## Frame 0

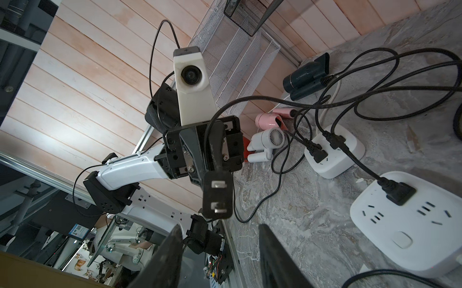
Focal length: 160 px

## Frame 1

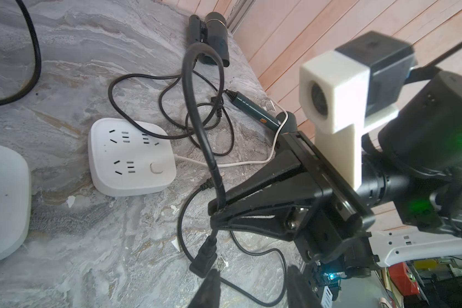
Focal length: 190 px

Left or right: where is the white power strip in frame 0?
right
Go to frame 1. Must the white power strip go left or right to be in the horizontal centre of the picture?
right
